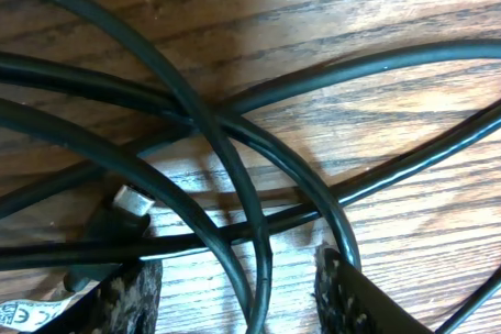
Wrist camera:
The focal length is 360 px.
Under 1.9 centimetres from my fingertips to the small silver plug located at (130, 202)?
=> No.
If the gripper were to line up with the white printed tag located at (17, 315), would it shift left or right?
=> Left.
